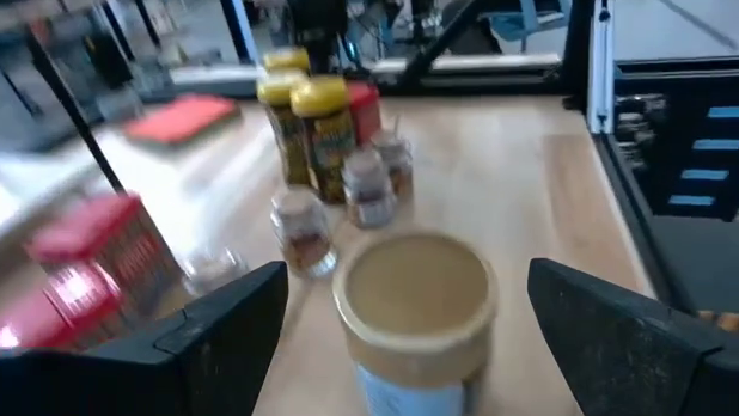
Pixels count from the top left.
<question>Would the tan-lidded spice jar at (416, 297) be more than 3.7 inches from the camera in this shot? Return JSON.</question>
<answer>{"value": true}</answer>
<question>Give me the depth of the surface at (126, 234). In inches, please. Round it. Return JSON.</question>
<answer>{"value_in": 10}</answer>
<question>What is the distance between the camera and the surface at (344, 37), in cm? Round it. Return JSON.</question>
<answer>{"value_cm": 56}</answer>
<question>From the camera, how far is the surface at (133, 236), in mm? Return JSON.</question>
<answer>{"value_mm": 269}</answer>
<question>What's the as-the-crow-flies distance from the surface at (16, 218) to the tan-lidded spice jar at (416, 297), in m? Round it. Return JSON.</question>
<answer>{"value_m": 0.40}</answer>
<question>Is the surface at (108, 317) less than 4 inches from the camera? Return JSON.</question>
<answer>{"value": false}</answer>
